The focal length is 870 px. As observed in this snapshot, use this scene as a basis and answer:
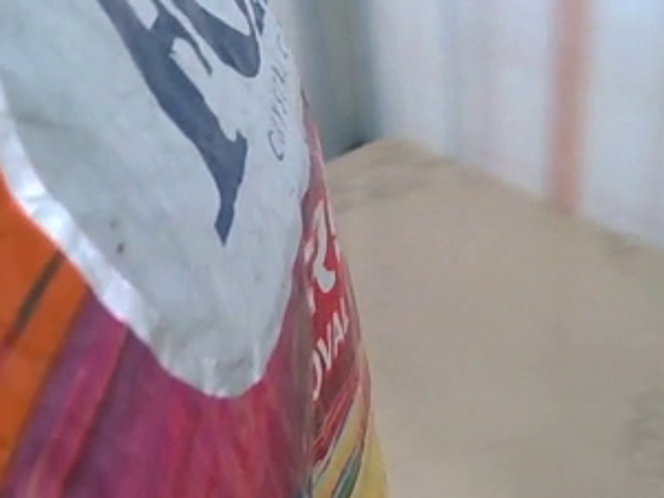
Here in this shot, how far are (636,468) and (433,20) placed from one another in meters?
0.478

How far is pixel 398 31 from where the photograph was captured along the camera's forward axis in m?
0.920

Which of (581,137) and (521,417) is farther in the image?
(581,137)

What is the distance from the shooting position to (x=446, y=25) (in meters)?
0.858

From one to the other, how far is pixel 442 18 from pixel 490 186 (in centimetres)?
16.5

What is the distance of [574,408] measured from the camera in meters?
0.613

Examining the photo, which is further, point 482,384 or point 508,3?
point 508,3

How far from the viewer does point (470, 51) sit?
843 millimetres

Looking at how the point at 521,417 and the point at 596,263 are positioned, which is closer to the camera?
the point at 521,417

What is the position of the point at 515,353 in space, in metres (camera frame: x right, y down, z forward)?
(0.135, 0.079, 0.666)

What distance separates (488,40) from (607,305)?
0.879ft

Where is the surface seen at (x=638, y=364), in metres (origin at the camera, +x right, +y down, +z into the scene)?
(0.215, 0.083, 0.642)

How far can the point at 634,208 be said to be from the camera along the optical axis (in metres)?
0.759

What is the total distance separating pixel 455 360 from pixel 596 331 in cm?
10.7

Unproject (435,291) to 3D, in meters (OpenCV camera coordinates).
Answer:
(0.084, 0.037, 0.743)

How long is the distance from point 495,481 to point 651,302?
8.63 inches

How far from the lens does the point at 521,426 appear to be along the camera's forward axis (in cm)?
60.4

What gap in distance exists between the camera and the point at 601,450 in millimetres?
577

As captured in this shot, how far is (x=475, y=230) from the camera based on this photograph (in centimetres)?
81.7

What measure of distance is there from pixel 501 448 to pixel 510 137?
353 millimetres

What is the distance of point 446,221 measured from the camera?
834 millimetres
